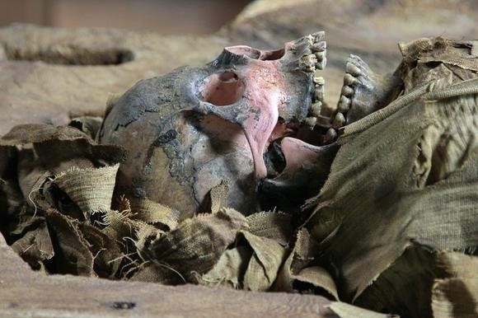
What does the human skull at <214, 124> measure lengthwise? 180 millimeters
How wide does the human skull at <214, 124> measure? 122 millimeters
